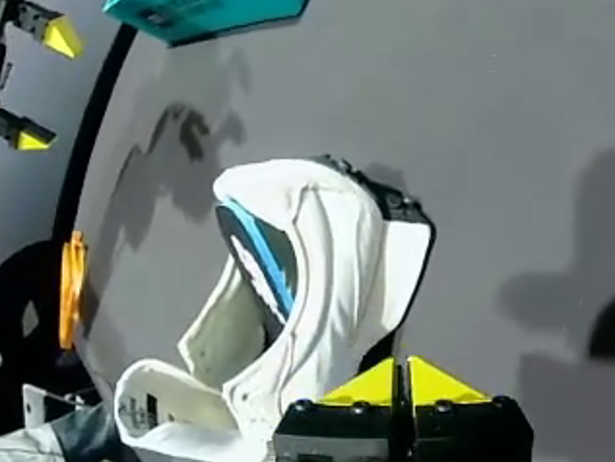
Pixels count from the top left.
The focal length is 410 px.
Of the surface at (x=243, y=447) and the surface at (x=421, y=12), the one in front from the camera's view is the surface at (x=243, y=447).
The camera sees the surface at (x=462, y=171) at a depth of 24.5 cm.
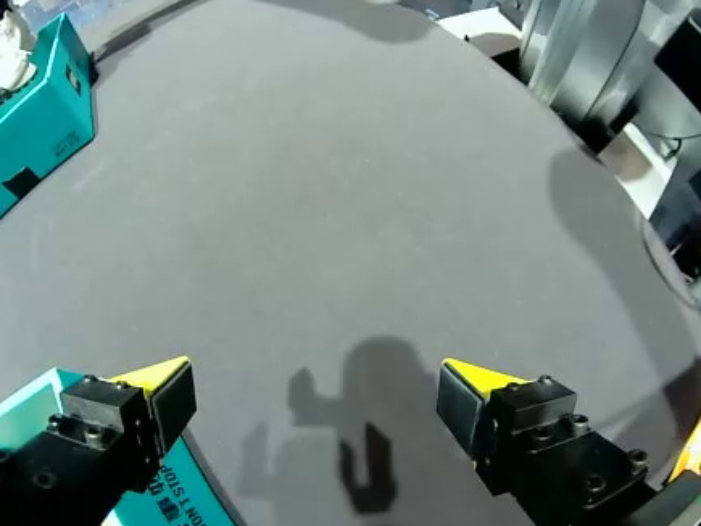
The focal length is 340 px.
Of the surface at (x=160, y=25) and the surface at (x=427, y=283), the one in front from the camera's view is the surface at (x=427, y=283).
The camera sees the surface at (x=247, y=68) at a depth of 43.8 cm.
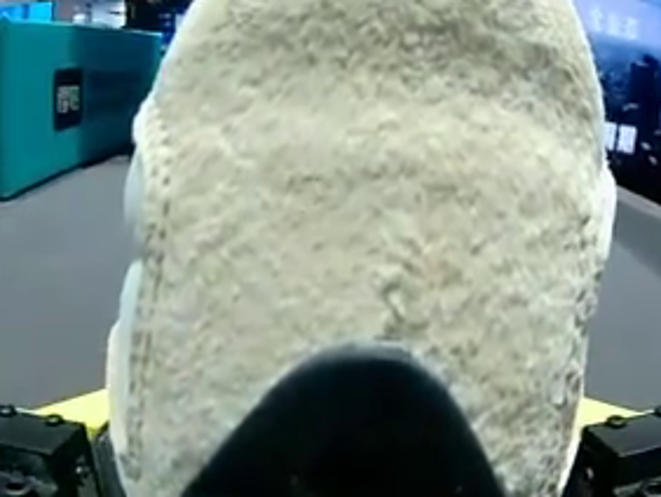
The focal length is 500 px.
Of the surface at (x=12, y=289) and the surface at (x=512, y=338), the one in front from the camera's view is the surface at (x=512, y=338).
The camera sees the surface at (x=99, y=165) at a depth of 45.9 cm.
